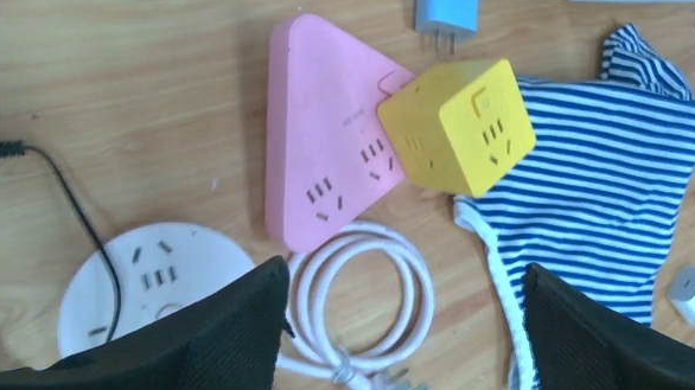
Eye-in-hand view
Reading the picture as a north-up map, is the yellow cube seen at column 457, row 126 further south than the charger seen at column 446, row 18?
Answer: Yes.
Assuming the lens faces south, is the yellow cube seen at column 457, row 126 east or west of the power strip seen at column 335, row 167?
Answer: West.
If the power strip were moved farther out on its current side of the gripper, which way would it go in the image, left or right?
Answer: Left.
If you slide a card upward over the picture from the bottom, which of the yellow cube seen at column 457, row 126 or the charger disappears later?
Answer: The charger.
